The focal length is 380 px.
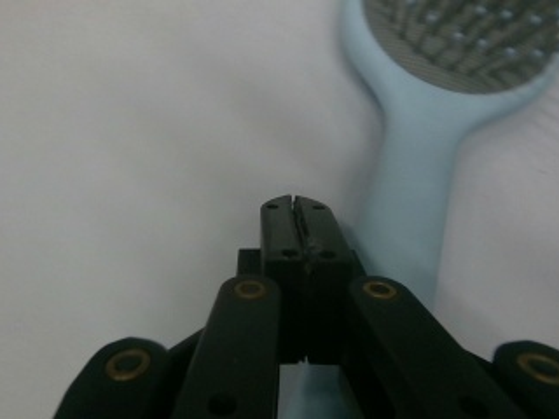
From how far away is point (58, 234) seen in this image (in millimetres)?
115

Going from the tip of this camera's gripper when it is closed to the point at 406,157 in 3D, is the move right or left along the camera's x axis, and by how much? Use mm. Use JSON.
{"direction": "right", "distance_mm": 30}

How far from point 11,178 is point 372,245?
11.5 cm

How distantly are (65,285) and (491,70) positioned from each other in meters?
0.144

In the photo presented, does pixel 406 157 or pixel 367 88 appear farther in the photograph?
pixel 367 88

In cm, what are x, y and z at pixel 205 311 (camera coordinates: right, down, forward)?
(-2.2, 3.0, 11.2)

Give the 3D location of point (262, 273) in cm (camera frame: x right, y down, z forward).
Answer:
(-0.4, 1.3, 7.8)

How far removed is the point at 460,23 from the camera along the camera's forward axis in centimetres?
11.9

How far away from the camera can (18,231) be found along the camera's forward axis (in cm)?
11.4

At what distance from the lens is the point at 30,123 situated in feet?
0.407

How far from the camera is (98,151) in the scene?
0.403 ft

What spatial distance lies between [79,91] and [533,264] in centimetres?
16.0

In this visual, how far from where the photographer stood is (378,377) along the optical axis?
0.058 m

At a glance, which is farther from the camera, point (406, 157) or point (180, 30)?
point (180, 30)

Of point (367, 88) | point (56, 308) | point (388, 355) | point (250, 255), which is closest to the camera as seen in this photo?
point (388, 355)

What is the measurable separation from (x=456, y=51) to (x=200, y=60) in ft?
0.276

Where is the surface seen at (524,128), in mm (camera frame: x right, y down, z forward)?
(85, -28, 136)

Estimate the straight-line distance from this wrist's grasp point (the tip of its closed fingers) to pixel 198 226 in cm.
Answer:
2.8

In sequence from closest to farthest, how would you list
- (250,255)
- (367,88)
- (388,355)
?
1. (388,355)
2. (250,255)
3. (367,88)

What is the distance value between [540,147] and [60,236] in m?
0.161

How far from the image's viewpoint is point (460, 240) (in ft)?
0.406

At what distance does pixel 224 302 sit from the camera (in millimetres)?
67

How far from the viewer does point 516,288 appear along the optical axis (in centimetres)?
12.0

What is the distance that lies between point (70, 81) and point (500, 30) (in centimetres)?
14.2

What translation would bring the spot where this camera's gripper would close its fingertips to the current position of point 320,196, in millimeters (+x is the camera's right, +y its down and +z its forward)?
(12, -11, 11)

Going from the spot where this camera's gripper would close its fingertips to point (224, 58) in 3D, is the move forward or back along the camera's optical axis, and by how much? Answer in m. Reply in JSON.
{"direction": "forward", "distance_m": 0.023}
